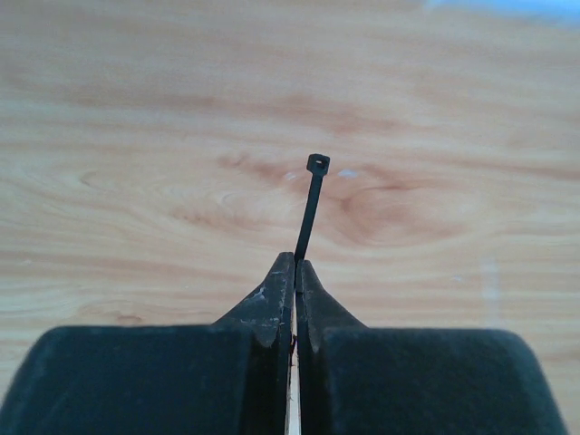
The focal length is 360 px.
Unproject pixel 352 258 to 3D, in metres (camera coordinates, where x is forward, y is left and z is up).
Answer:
(0.246, -0.039, -0.026)

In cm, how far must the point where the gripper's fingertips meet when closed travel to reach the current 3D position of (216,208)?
9.9

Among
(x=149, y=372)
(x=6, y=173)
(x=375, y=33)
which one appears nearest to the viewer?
(x=149, y=372)

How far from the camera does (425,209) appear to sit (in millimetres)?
255

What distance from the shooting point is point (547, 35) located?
0.27 meters

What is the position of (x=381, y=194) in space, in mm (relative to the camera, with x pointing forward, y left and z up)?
(249, -60, 19)

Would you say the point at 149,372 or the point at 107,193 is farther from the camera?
the point at 107,193

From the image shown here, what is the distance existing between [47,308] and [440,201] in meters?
0.27

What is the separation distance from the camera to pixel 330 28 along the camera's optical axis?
9.51 inches

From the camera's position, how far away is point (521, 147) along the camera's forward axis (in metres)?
0.27

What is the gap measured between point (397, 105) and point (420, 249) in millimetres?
104

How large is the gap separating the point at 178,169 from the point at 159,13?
10.0cm

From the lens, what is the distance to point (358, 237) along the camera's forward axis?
0.810 feet

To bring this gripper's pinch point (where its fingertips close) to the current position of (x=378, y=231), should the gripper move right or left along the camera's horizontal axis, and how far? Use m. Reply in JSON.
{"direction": "right", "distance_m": 0.059}

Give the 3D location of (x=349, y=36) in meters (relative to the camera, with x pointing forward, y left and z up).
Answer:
(0.244, -0.037, 0.128)

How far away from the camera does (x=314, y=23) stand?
240 mm

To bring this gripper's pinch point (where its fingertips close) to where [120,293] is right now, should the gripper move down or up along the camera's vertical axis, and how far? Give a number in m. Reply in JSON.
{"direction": "down", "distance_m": 0.027}

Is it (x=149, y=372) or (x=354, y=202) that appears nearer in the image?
(x=149, y=372)

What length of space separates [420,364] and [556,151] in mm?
316

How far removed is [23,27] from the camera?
21.0 cm

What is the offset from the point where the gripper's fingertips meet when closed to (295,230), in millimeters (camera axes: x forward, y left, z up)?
(90, -1, 12)

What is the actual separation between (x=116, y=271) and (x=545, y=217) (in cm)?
31.3

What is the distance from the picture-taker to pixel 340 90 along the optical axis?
0.24 meters

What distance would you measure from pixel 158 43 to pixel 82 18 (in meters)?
0.05

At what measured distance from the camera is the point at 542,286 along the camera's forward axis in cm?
27.3

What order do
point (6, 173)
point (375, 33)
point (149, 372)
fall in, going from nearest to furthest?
point (149, 372), point (6, 173), point (375, 33)
